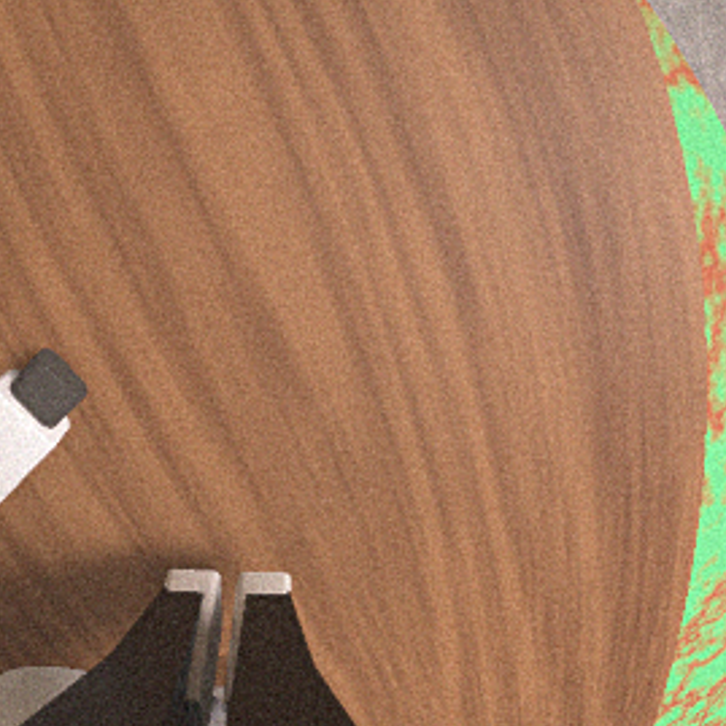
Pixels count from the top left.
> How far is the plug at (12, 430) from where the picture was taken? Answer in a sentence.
Looking through the camera, the plug at (12, 430) is about 7.5 cm away.
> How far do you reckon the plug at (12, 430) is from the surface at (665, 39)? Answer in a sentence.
A straight line from the plug at (12, 430) to the surface at (665, 39) would be 14.3 cm long.
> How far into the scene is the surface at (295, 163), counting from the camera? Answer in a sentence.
The z-distance from the camera to the surface at (295, 163) is 8.0 cm.
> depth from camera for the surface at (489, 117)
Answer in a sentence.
Looking through the camera, the surface at (489, 117) is about 8.3 cm away.
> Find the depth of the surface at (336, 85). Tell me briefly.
The depth of the surface at (336, 85) is 7.7 cm.
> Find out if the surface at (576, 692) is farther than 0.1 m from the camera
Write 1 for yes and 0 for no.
1
